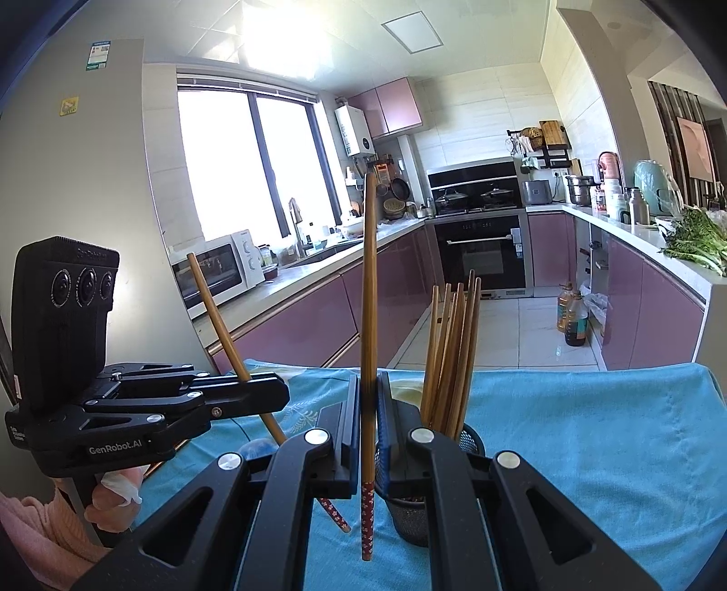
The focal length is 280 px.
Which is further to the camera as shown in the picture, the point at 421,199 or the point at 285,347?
the point at 421,199

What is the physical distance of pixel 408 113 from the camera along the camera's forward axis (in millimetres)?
2157

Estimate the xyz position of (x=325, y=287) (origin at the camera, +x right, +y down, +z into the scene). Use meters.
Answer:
(-0.168, -0.113, 1.171)

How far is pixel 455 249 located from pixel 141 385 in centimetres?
244.7

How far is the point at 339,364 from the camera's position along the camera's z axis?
1237mm

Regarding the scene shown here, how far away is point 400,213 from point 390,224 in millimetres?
402

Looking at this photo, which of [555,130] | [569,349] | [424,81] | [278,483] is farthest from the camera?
[424,81]

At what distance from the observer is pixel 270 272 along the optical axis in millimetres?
1226

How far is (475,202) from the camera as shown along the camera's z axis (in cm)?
224.0

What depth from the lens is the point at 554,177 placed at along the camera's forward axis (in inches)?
76.88

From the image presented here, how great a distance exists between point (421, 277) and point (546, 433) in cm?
210.0

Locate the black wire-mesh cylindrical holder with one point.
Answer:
(473, 443)

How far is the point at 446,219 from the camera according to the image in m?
2.222

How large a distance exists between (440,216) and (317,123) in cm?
142.6

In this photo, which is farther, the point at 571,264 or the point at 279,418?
the point at 571,264

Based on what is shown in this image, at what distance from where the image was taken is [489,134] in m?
2.116

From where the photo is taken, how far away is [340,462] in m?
0.073

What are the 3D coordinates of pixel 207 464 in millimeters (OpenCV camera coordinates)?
(-240, 228, 332)
